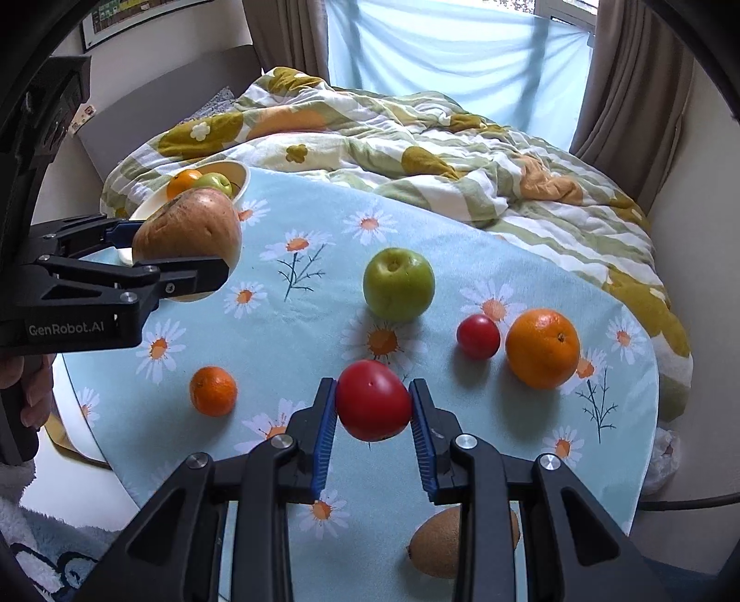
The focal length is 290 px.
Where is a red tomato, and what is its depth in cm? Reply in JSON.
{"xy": [373, 402], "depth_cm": 10.3}
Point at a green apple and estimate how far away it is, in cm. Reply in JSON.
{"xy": [399, 279], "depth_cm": 18.3}
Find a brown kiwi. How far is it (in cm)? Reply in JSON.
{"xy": [433, 548], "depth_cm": 11.1}
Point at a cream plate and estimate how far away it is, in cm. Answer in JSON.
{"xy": [237, 172], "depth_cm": 31.3}
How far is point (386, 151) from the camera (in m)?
0.640
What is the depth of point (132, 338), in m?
0.073
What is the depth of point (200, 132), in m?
0.697
